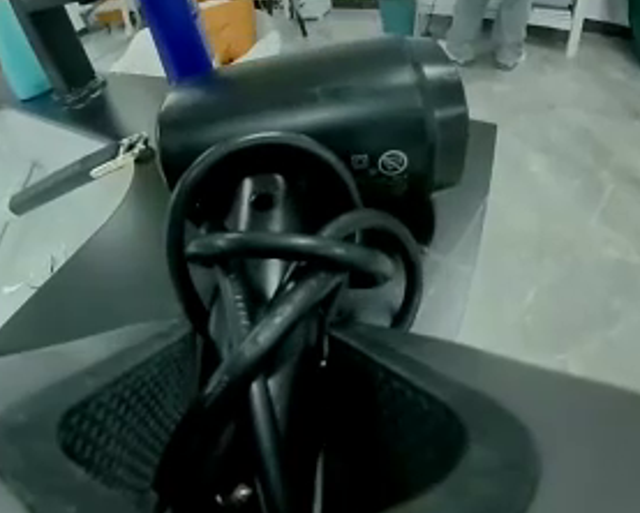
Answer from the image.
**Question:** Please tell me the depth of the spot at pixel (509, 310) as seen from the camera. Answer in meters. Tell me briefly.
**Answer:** Close to 0.96 metres.

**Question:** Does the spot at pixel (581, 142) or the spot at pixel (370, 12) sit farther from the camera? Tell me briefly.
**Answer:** The spot at pixel (370, 12), I'd say.

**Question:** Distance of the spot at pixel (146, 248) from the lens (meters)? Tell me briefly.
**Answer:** Looks like 0.17 metres.

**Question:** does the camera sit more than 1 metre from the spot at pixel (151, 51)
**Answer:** yes

